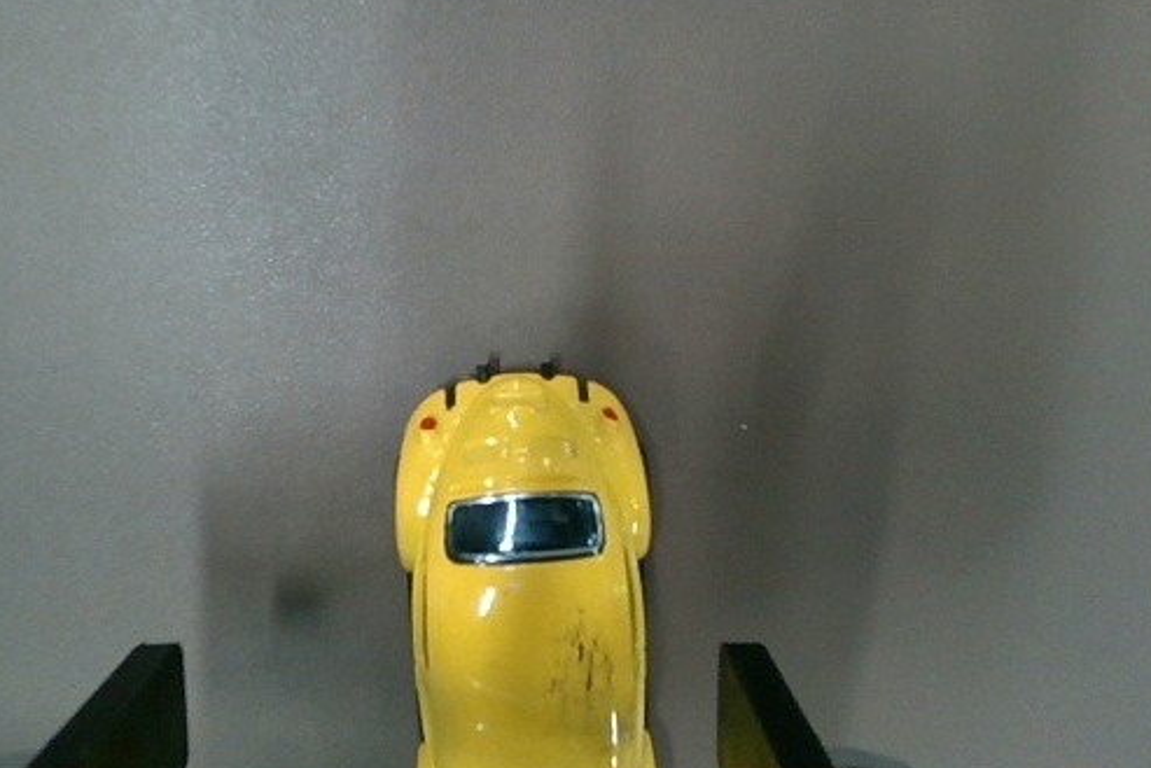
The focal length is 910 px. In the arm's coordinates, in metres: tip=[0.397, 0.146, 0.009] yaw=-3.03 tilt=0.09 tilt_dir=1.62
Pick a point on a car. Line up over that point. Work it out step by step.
Car: at (528, 645)
Spot straight below the gripper: (454, 660)
Gap right in the image ≈ 0.014 m
Gap up in the image ≈ 0.015 m
Image right, in the arm's axes = (cos(yaw), sin(yaw)) = (cos(-3.03), sin(-3.03)) = (-0.994, -0.111)
Image up, in the arm's axes = (-sin(yaw), cos(yaw)) = (0.111, -0.994)
Move = gap right × image right + gap up × image up = 0.014 × (-0.994, -0.111) + 0.015 × (0.111, -0.994) = (-0.012, -0.016) m
New position = tip + move = (0.397, 0.146) + (-0.012, -0.016) = (0.385, 0.130) m
Length of the move = √((-0.012)² + (-0.016)²) = 0.02000 m
Lined up to begin with (within 0.02 m)? 0.02000 ≥ 0.02, so no
